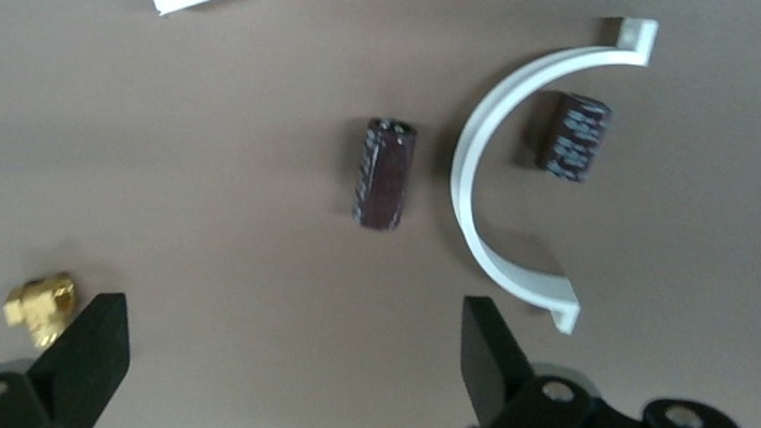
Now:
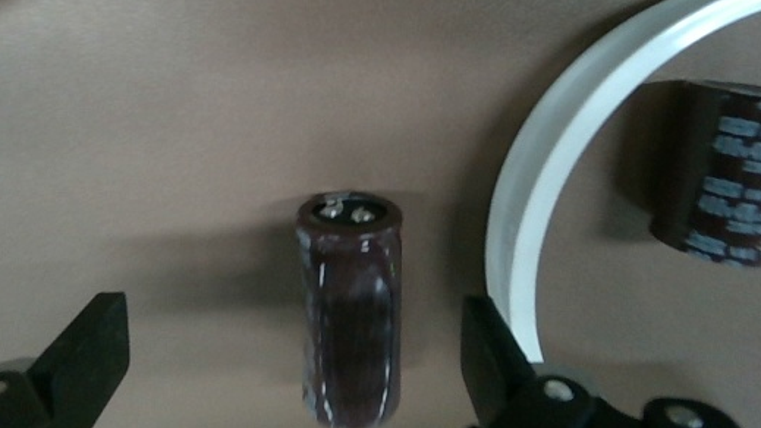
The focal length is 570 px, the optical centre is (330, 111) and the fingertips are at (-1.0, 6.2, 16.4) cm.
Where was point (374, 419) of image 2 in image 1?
[387, 226]
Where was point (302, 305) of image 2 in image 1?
[360, 168]
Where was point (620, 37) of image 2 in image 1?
[533, 66]
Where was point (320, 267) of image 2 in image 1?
[375, 149]
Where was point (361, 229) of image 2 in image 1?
[398, 135]
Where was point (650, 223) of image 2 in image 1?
[534, 158]
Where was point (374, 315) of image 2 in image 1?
[396, 176]
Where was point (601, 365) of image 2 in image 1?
[504, 231]
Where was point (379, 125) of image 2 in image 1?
[412, 87]
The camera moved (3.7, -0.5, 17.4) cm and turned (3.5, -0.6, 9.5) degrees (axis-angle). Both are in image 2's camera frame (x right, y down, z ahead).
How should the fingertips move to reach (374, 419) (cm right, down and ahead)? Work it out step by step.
In image 1: (387, 226)
Lens distortion: small
Corrected for the turn = (387, 226) rotated by (-3.5, 0.6, -9.5) degrees = (415, 251)
Disparity in y = 251 - 419 = -168 px
Pixels from centre = 251 - 111 = 140 px
Depth = (focal length * move down - pixels from centre * move ahead) / disparity = (570 * (-0.5) - 140 * 17.4) / (-168) = (-285 - 2436) / (-168) = -2721 / (-168) = 16.2 cm
Right of the camera = (x - centre x) * depth / focal length = (374 - 330) * 16.2 / 570 = 1.3 cm
Down from the camera = (y - centre y) * depth / focal length = (419 - 111) * 16.2 / 570 = 8.8 cm
Offset = (right, down, depth) - fingertips = (1.3, 8.8, 16.2) - (-1.0, 6.2, 16.4) = (2.3, 2.6, -0.2) cm
Between the fingers? no
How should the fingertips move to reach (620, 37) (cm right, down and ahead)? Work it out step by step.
In image 1: (533, 66)
Lens distortion: small
Corrected for the turn = (533, 66) rotated by (-3.5, 0.6, -9.5) degrees = (531, 67)
Disparity in x = 531 - 620 = -89 px
Pixels from centre = 531 - 330 = 201 px
Depth = (focal length * move right - pixels from centre * move ahead) / disparity = (570 * 3.7 - 201 * 17.4) / (-89) = (2109 - 3497.4) / (-89) = -1388.4 / (-89) = 15.6 cm
Right of the camera = (x - centre x) * depth / focal length = (620 - 330) * 15.6 / 570 = 7.9 cm
Down from the camera = (y - centre y) * depth / focal length = (37 - 111) * 15.6 / 570 = -2.0 cm
Offset = (right, down, depth) - fingertips = (7.9, -2.0, 15.6) - (-1.0, 6.2, 16.4) = (8.9, -8.2, -0.8) cm
Between the fingers? no
